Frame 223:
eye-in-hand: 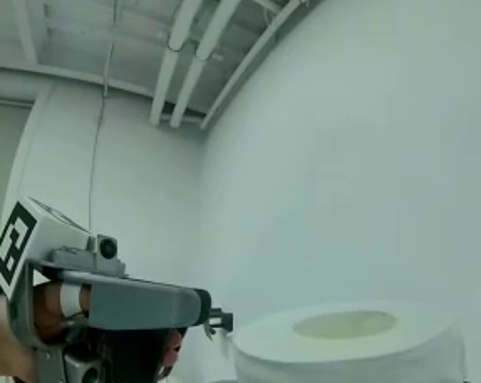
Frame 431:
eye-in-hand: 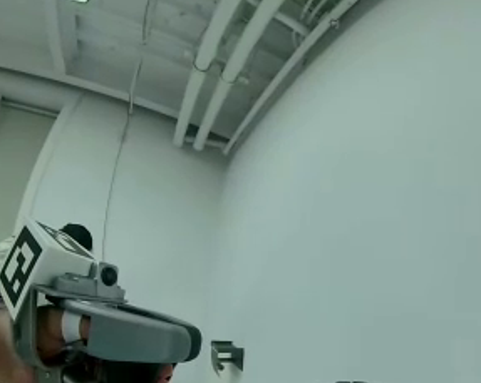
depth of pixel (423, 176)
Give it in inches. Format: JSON {"estimate_in": 15.6}
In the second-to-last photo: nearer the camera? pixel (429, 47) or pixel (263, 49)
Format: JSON {"estimate": "pixel (429, 47)"}
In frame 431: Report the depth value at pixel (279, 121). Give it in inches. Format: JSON {"estimate_in": 56.6}
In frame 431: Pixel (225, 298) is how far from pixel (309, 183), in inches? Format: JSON {"estimate_in": 33.4}
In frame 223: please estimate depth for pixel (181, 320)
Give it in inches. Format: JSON {"estimate_in": 6.4}
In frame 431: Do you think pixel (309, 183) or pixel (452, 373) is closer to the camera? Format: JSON {"estimate": "pixel (452, 373)"}
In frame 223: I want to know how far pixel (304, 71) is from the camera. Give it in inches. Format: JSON {"estimate_in": 38.9}
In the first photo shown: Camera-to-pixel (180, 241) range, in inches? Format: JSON {"estimate_in": 84.6}
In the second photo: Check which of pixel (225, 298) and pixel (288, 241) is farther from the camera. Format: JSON {"estimate": "pixel (225, 298)"}
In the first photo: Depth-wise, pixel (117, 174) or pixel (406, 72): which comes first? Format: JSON {"estimate": "pixel (406, 72)"}
